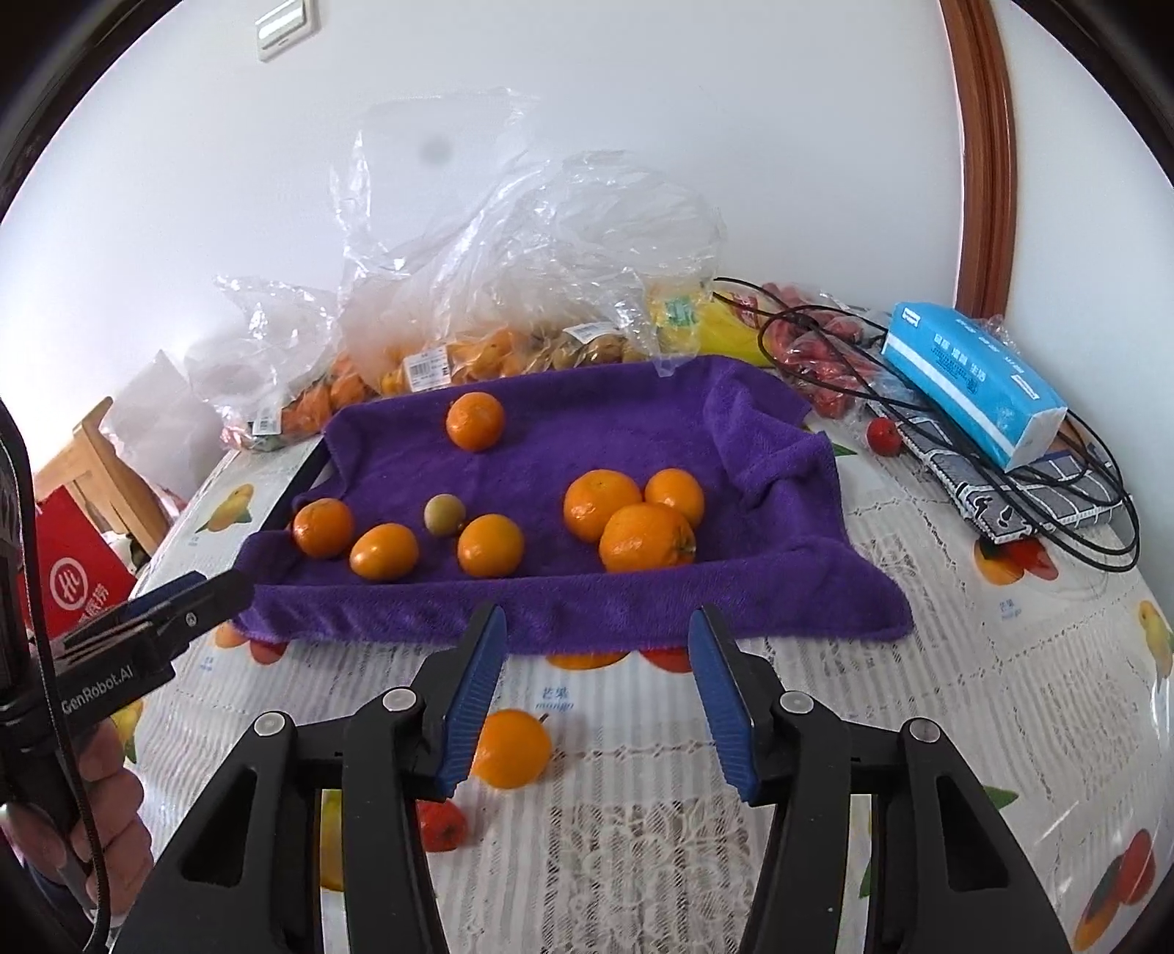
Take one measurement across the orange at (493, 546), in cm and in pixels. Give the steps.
Physical size ≈ 3.5 cm
Opposite edges: (456, 546), (524, 546)
Size in the image = 524 - 456 = 68 px
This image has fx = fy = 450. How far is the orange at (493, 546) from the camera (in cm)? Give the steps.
Depth = focal length · physical size / size in the image = 450 · 3.5 / 68 = 23.2 cm
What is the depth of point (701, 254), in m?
0.278
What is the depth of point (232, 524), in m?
0.313
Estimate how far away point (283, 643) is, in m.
0.216
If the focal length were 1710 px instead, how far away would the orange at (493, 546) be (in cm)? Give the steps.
Depth = focal length · physical size / size in the image = 1710 · 3.5 / 68 = 88.0 cm
